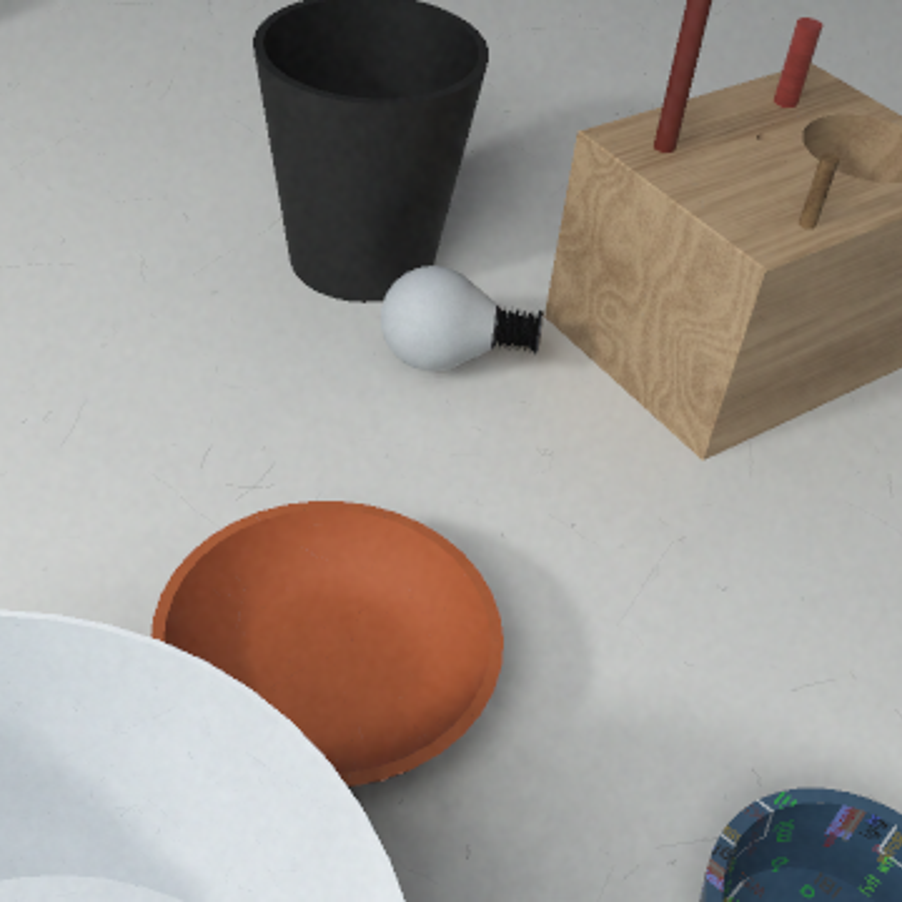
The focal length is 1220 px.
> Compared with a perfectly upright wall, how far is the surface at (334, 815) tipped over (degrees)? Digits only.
0
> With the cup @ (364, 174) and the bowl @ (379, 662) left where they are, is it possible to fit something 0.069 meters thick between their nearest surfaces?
yes
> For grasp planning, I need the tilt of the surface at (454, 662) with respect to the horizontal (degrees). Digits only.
43
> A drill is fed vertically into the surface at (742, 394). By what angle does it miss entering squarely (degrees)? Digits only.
90
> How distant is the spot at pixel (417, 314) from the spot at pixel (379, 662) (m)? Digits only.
0.109
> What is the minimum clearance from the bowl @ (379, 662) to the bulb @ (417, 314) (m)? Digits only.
0.067
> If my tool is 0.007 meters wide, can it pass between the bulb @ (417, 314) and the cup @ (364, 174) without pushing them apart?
yes
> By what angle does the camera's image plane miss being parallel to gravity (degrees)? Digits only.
44
